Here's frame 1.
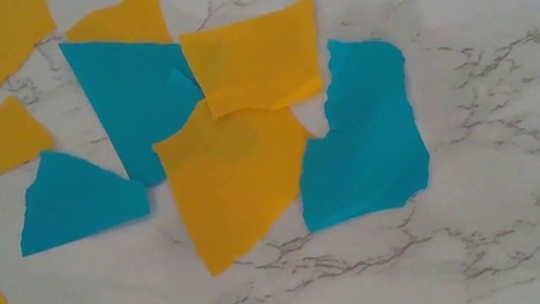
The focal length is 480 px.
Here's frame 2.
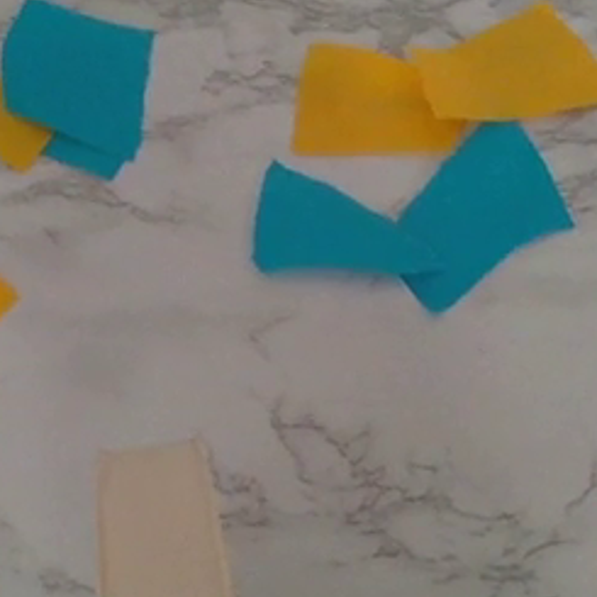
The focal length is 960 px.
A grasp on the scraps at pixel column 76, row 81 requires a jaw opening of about 0.058 metres.
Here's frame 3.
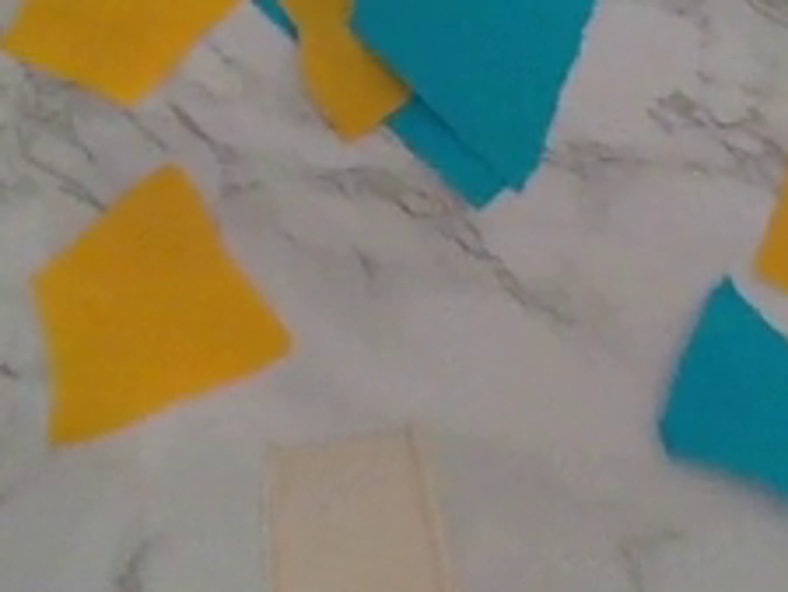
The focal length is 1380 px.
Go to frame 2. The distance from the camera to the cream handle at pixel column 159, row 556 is 0.091 metres.
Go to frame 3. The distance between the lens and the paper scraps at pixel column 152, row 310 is 0.292 metres.
